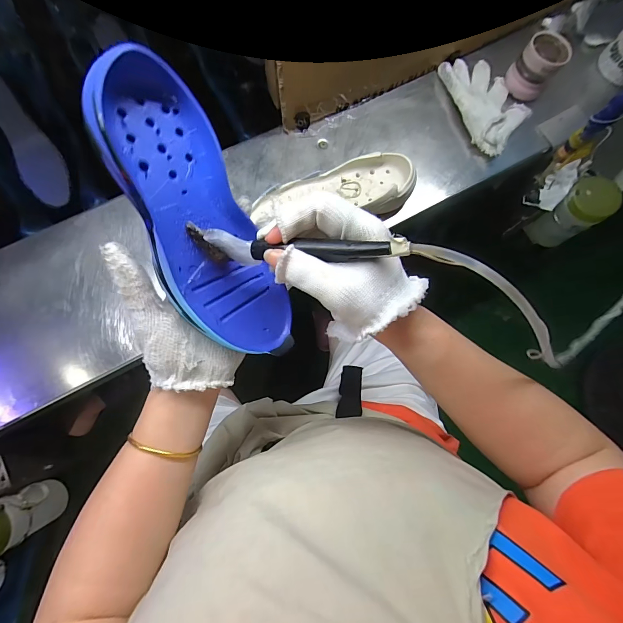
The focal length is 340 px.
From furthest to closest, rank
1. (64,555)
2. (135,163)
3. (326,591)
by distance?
(64,555)
(135,163)
(326,591)

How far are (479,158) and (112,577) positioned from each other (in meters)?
0.692

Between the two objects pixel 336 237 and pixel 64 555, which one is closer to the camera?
pixel 336 237

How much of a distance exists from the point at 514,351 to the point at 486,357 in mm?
1204

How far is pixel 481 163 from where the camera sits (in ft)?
1.862

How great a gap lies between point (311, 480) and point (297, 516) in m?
0.029

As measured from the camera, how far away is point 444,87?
0.585m

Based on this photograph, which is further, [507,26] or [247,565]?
[507,26]

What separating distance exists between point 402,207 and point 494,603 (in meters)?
0.489

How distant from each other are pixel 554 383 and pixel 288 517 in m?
1.423

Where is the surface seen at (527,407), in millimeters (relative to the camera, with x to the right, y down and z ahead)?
(168, 75, 267)

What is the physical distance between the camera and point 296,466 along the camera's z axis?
0.244m

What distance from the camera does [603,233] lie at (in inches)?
34.69

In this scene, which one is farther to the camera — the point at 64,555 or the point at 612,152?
the point at 612,152

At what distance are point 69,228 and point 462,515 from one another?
0.597 metres

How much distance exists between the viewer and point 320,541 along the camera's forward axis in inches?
7.20

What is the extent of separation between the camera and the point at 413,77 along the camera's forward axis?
22.85 inches

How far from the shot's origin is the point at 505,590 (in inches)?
6.24

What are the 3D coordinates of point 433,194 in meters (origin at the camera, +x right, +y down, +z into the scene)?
(0.193, -0.185, 0.543)

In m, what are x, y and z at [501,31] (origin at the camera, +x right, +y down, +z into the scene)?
(0.340, -0.501, 0.613)

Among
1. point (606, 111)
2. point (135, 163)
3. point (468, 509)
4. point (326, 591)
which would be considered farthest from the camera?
point (606, 111)

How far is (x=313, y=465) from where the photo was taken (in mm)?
241

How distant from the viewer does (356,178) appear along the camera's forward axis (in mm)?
516
